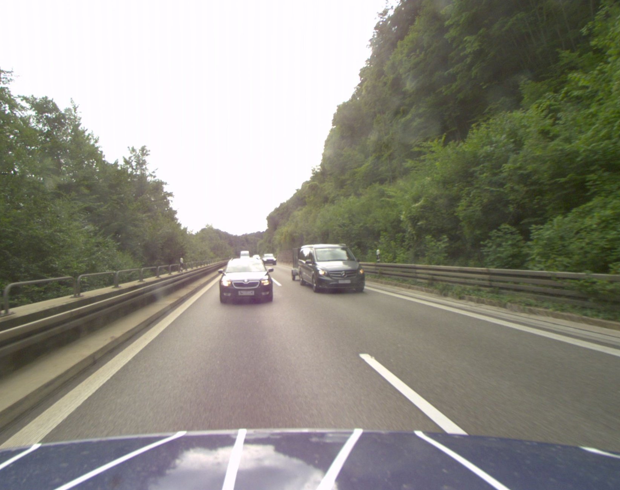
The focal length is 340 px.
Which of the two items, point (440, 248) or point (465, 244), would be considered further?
point (465, 244)

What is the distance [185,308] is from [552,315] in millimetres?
9318

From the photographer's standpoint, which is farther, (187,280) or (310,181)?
(310,181)

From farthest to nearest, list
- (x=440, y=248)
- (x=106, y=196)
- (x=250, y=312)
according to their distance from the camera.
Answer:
(x=106, y=196), (x=440, y=248), (x=250, y=312)

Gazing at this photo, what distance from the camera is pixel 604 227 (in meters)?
9.11

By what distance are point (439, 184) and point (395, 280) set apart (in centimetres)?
458

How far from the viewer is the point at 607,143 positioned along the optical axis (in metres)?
11.7

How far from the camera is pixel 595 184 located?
1131 cm

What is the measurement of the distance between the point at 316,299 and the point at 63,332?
8657mm

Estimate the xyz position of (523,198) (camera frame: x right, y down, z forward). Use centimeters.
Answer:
(631, -138, 1214)

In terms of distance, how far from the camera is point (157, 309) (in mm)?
9346

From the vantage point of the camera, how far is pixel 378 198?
87.7ft

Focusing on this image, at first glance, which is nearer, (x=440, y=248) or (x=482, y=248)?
(x=482, y=248)

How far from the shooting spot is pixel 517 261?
11.5 meters

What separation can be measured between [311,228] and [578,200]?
25421mm

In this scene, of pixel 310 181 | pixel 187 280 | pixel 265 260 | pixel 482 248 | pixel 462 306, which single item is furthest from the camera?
pixel 310 181

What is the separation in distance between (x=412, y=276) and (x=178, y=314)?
1079cm

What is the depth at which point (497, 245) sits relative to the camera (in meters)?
12.1

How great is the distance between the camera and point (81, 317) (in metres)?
5.13

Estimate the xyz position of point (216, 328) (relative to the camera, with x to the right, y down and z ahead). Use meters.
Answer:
(-2.22, 1.94, 7.61)

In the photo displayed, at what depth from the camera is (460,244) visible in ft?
49.2

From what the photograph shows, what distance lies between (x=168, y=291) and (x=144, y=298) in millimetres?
2820

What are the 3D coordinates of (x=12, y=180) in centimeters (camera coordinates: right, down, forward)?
(-1158, -254, 1144)
